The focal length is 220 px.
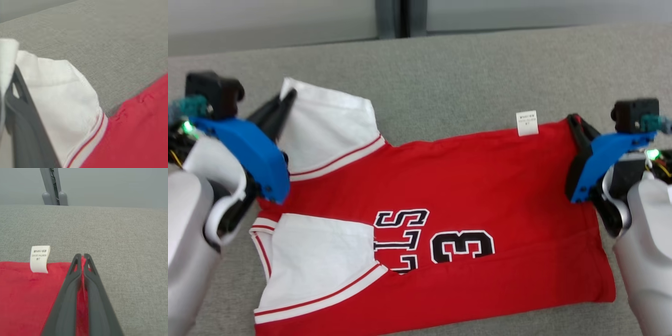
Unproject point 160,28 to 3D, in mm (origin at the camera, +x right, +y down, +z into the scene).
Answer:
(109, -83, 374)

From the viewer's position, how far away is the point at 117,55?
31.6 cm

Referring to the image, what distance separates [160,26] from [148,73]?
0.349 feet

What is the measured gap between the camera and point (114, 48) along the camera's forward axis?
1.056ft

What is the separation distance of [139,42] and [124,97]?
101 mm

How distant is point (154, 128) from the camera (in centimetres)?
26.6

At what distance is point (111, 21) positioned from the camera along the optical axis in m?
0.360

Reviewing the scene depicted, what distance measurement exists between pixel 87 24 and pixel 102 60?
0.072 meters

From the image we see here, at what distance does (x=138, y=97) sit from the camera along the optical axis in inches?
11.19

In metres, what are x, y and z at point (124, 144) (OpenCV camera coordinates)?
(0.035, 0.057, 0.241)

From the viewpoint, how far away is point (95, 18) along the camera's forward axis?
1.178 feet

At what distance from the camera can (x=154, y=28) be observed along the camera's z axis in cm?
37.2

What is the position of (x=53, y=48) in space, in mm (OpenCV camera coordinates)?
(-38, -46, 295)

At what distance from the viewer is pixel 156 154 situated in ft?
0.818

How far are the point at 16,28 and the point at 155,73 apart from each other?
0.625ft

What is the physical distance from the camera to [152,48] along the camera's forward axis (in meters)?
0.343
